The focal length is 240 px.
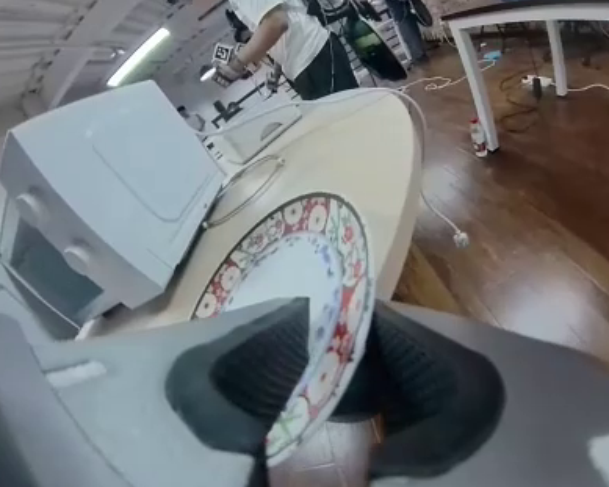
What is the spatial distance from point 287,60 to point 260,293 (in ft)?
3.182

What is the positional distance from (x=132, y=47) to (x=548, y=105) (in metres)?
5.344

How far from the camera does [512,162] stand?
80.5 cm

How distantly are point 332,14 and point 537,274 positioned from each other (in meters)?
1.187

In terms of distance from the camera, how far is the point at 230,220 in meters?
0.337

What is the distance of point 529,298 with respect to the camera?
1.815 feet

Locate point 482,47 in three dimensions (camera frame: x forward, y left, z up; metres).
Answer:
(1.545, -1.914, 2.032)

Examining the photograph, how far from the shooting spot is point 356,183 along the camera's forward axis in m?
0.204

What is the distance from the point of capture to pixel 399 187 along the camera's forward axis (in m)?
0.165

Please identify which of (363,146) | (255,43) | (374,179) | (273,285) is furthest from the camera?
(255,43)

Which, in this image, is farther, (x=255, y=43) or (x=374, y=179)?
(x=255, y=43)

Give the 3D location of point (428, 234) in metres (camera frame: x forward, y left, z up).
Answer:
(0.934, -0.525, 0.025)

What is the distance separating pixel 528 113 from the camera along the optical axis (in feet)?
2.774

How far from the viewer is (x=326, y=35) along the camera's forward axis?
0.688m

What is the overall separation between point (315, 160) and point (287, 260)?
0.620 ft

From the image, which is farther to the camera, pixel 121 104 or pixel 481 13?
pixel 481 13

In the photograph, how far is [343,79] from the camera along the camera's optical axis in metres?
0.793

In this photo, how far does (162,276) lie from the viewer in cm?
27.2

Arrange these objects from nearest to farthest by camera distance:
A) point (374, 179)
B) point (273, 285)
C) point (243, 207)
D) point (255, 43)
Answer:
point (273, 285) → point (374, 179) → point (243, 207) → point (255, 43)

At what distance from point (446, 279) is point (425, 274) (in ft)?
0.286

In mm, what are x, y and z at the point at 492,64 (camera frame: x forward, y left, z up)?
(1290, -1636, 1491)

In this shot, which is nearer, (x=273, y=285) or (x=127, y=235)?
(x=273, y=285)

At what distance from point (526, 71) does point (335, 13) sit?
1.643 meters
